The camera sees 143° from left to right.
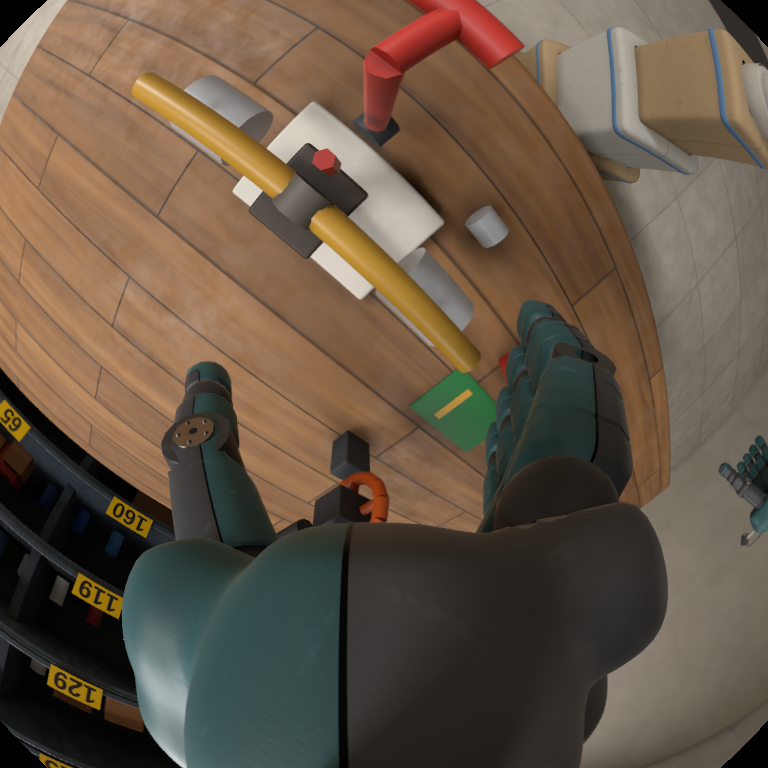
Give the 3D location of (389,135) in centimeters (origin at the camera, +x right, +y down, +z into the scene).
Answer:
(0.4, -19.0, 18.2)

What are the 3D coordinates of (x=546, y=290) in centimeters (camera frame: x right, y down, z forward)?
(19.8, -11.4, 32.7)

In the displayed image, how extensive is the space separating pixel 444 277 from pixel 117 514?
4.667ft

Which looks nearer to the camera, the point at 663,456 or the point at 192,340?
the point at 192,340

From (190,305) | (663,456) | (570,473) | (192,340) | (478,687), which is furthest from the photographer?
(663,456)

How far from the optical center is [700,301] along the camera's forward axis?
1.16m

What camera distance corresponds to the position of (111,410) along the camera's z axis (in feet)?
1.29

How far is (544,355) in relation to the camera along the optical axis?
104 mm

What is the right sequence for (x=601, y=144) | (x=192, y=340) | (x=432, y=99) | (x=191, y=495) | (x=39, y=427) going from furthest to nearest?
(x=39, y=427) → (x=601, y=144) → (x=192, y=340) → (x=432, y=99) → (x=191, y=495)

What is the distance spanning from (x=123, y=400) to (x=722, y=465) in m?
1.12

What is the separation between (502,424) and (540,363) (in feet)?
0.21

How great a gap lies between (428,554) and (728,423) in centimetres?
423.6

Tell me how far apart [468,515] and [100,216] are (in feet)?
2.66

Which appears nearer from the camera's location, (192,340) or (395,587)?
(395,587)

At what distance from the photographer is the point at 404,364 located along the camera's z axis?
0.38 meters

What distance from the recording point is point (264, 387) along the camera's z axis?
0.39 m

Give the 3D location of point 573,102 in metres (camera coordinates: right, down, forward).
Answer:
(0.399, -0.592, 0.361)

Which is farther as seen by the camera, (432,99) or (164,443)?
(432,99)

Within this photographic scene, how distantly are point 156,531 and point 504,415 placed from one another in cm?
145.1

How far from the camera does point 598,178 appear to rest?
24.4 cm

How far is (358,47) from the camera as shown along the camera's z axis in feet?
0.55

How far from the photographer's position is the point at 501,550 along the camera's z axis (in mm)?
34

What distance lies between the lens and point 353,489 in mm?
363
